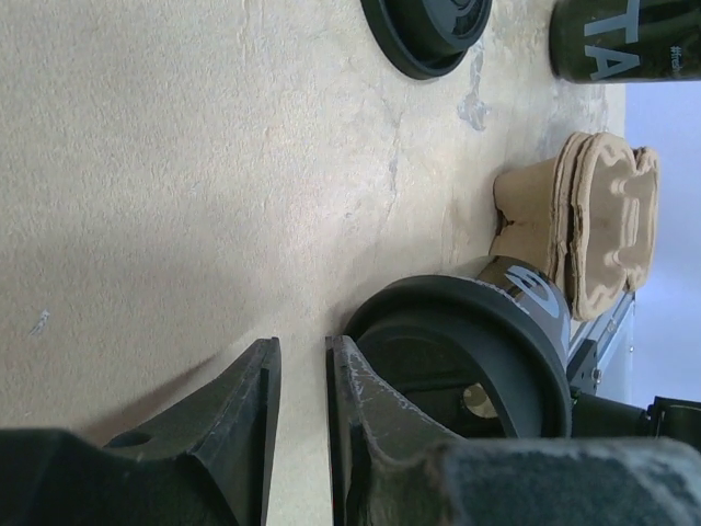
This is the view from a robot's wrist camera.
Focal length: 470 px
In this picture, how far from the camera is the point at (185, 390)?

About 14.5 cm from the camera.

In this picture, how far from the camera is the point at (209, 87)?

About 14.0 cm from the camera.

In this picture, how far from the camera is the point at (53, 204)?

About 11.1 cm from the camera.

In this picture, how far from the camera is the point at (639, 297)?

About 64.3 cm from the camera.

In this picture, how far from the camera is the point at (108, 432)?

About 12.7 cm from the camera.

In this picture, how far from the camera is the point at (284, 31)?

About 15.9 cm from the camera.

